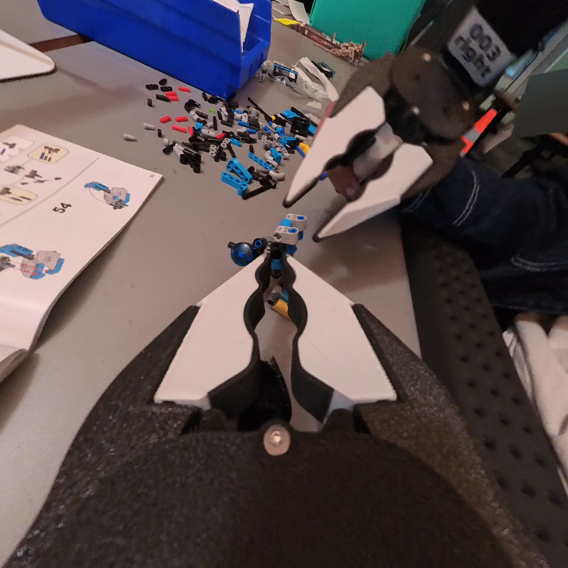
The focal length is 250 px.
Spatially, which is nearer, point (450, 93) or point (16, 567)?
point (16, 567)

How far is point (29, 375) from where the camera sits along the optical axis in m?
0.130

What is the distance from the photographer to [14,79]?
247 millimetres

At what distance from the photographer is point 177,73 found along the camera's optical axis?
0.358m

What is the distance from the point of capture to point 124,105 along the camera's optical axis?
286 millimetres

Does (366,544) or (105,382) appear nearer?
(366,544)

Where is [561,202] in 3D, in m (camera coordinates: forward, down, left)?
(0.293, -0.096, -0.324)

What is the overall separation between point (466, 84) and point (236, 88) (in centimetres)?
32.8

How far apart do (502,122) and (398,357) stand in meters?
4.356

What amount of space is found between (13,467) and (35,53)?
42.1 cm

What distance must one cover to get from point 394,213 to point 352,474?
1.254 ft

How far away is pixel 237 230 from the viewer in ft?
0.788

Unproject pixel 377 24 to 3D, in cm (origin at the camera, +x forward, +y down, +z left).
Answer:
(95.0, -101.5, -36.3)

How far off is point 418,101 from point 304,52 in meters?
0.796

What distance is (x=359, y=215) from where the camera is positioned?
6.50 inches

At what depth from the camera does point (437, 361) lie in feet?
0.725

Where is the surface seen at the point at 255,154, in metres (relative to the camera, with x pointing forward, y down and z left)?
(0.326, -0.174, 0.039)

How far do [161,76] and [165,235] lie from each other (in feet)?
1.026

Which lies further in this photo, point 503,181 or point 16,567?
point 503,181

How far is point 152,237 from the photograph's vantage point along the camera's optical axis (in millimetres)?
202

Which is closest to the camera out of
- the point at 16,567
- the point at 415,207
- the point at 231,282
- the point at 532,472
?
the point at 16,567

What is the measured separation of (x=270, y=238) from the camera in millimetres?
155

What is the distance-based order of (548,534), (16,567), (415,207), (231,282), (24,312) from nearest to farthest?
(16,567) → (231,282) → (24,312) → (548,534) → (415,207)
